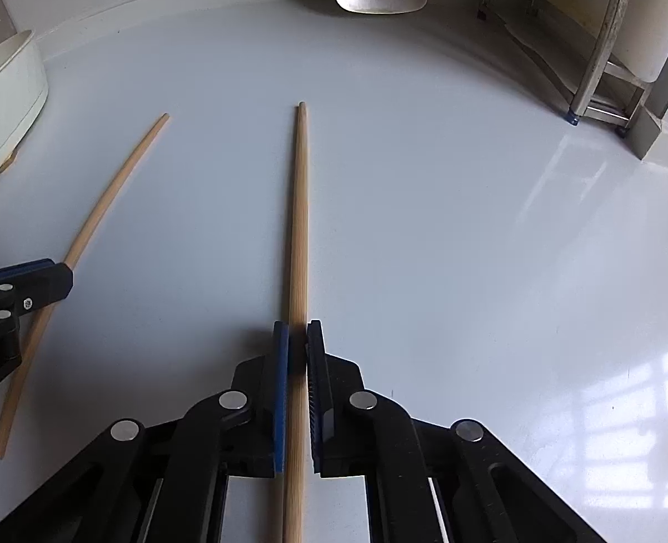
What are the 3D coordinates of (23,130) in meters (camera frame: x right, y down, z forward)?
(-0.273, -0.124, 0.189)

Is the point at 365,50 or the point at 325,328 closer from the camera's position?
the point at 325,328

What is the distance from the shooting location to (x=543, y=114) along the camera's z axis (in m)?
0.211

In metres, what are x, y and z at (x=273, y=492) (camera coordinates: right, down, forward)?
(-0.020, 0.081, 0.105)

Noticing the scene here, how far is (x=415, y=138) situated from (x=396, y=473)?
178mm

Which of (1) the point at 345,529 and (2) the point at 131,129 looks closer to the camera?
(1) the point at 345,529

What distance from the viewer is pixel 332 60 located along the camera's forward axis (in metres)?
0.232

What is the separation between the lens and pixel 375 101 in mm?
205

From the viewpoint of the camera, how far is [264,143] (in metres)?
0.185

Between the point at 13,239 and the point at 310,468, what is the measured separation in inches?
8.99

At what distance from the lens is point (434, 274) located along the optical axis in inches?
5.80

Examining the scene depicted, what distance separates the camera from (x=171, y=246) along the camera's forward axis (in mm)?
151

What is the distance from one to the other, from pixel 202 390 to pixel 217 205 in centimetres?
9.1

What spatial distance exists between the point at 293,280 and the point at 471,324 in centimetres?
7.8

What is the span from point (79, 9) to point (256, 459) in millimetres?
558

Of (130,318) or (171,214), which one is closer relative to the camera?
(130,318)

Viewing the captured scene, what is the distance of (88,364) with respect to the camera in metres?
0.122

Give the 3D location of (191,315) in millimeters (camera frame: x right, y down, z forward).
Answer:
(-60, 19, 136)

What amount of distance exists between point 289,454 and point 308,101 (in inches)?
7.87

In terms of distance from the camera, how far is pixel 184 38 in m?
0.269

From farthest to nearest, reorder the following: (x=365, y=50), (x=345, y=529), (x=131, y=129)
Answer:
(x=365, y=50) → (x=131, y=129) → (x=345, y=529)

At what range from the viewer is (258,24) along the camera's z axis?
0.899 ft

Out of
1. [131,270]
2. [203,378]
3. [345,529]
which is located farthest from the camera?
[131,270]
